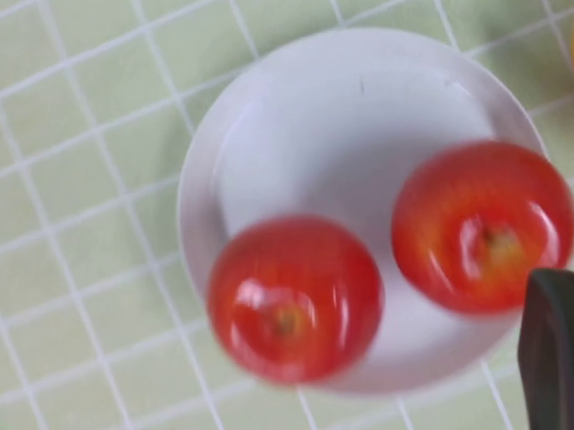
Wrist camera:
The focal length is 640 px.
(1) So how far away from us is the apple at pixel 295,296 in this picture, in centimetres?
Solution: It's about 26.9 centimetres away.
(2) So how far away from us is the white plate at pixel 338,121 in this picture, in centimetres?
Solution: It's about 33.8 centimetres away.
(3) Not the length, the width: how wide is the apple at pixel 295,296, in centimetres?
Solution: Probably around 7.6 centimetres.
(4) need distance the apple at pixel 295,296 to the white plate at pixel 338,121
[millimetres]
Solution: 107 millimetres or so.
